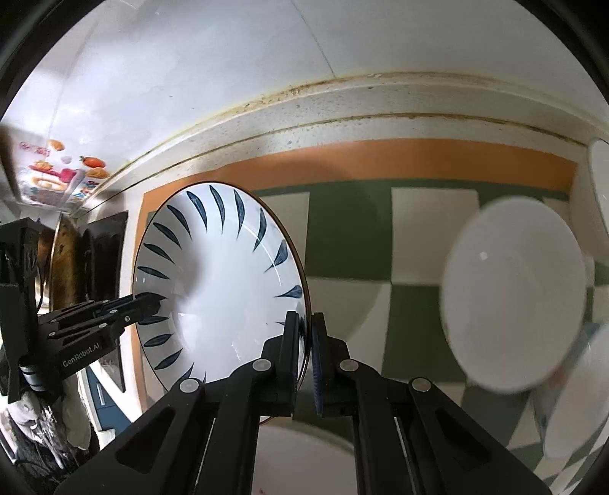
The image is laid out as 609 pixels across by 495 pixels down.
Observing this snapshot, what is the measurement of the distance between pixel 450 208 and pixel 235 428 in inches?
7.38

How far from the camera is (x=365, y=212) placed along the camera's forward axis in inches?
7.15

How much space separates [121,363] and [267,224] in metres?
0.476

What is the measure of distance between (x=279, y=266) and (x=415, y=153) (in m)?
0.145

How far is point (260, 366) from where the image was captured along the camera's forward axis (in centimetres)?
7.5

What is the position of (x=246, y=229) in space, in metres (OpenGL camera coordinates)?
(-0.039, 0.020, -0.155)

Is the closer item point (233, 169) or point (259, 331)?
point (259, 331)

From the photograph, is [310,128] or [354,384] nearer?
[354,384]

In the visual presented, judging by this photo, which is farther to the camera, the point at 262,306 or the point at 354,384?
the point at 262,306

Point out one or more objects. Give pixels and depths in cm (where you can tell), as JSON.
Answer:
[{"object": "plain white bowl", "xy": [510, 293]}, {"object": "mat", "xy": [419, 213], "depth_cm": 16.4}]

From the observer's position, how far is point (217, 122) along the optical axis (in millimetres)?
213

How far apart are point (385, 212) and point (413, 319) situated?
0.085 metres

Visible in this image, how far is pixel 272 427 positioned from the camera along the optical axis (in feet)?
0.626

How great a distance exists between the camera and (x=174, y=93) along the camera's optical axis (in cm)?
16.6

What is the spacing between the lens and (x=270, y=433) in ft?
0.627

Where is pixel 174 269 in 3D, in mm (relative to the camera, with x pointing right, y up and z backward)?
(-115, -9, -186)

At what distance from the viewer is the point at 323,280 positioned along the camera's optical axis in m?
0.191

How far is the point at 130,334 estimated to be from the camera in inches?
12.67
